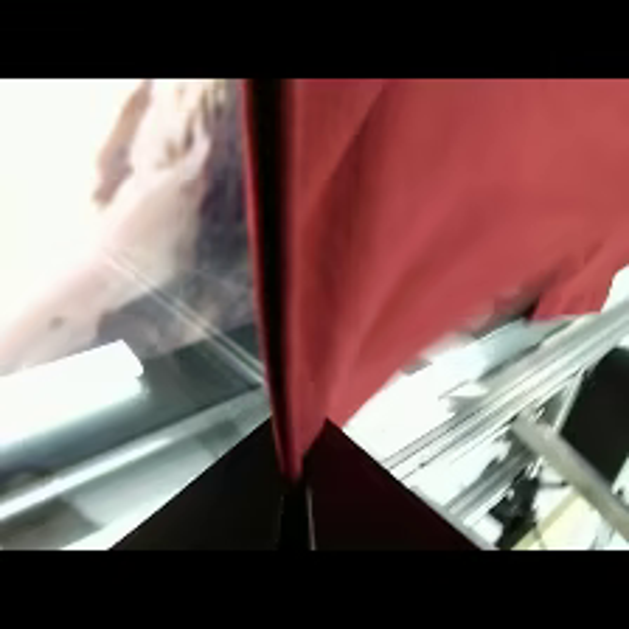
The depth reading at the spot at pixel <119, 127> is 21.2 cm.
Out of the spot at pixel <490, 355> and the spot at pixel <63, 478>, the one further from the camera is the spot at pixel <490, 355>.
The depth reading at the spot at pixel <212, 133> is 23.6 cm.
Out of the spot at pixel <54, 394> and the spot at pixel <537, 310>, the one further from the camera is the spot at pixel <537, 310>.
